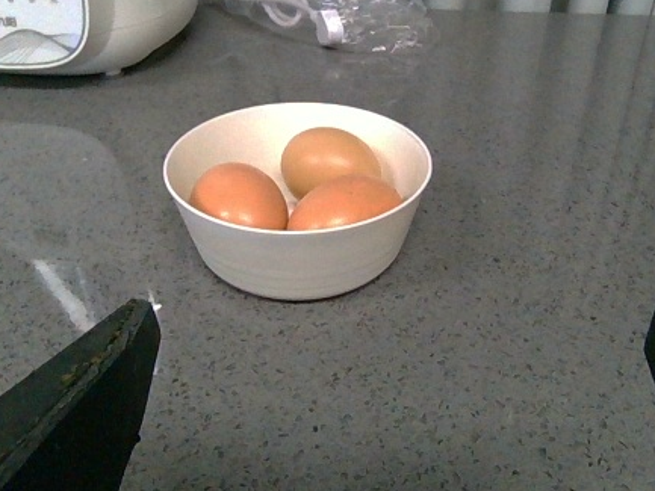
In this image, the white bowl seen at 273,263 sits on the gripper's left.
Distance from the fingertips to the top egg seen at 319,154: 7.5 in.
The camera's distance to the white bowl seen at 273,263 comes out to 9.1 in.
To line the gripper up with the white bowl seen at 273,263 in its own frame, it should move 1.4 in to the left and 2.9 in down.
